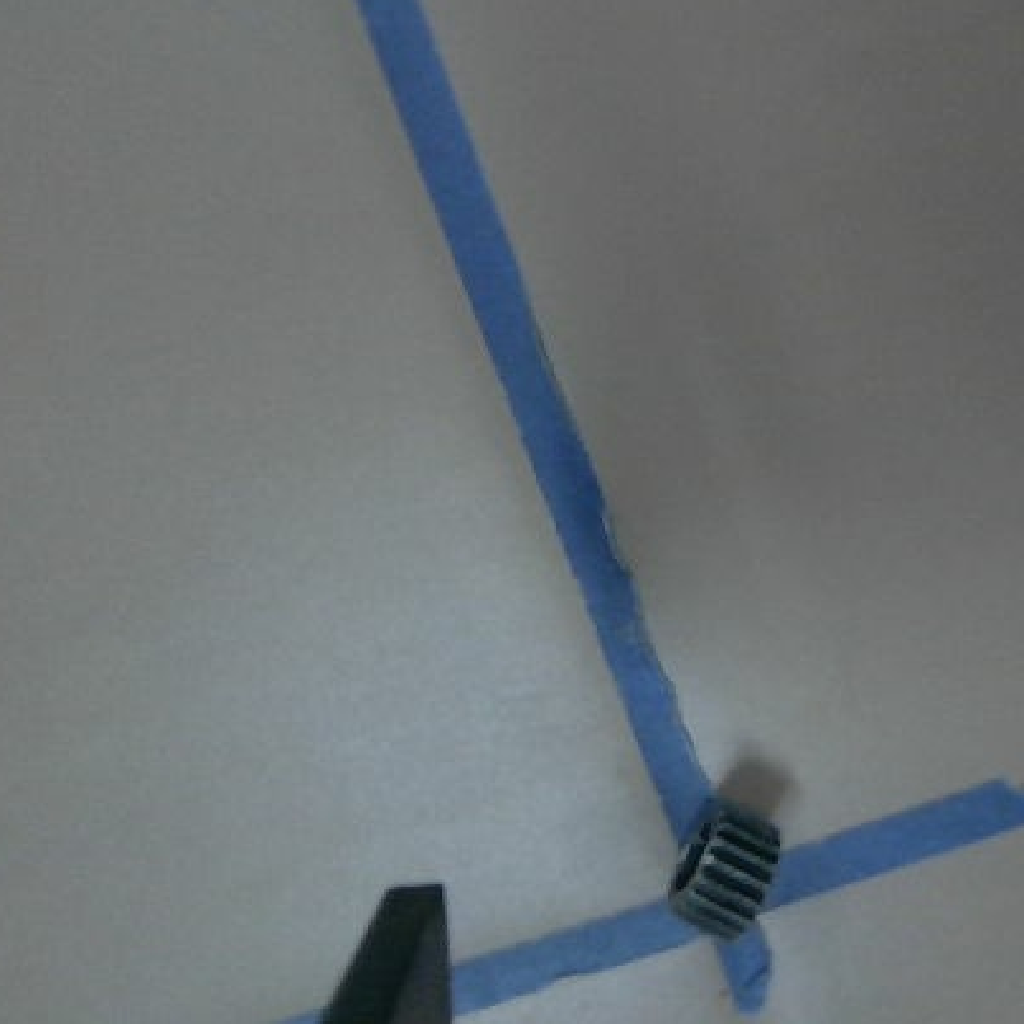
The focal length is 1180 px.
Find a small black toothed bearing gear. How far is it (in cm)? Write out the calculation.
Position in the image: (727, 860)
Edges: (699, 925), (755, 814)
Span in pixels = sqrt((755 - 699)^2 + (925 - 814)^2) = 124 px
Real span ≈ 2.2 cm
Depth = focal length * real span / span in pixels = 1180 * 2.2 / 124 = 20.9 cm
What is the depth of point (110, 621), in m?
0.217
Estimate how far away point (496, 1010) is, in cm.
22.3
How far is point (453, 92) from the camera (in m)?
0.200
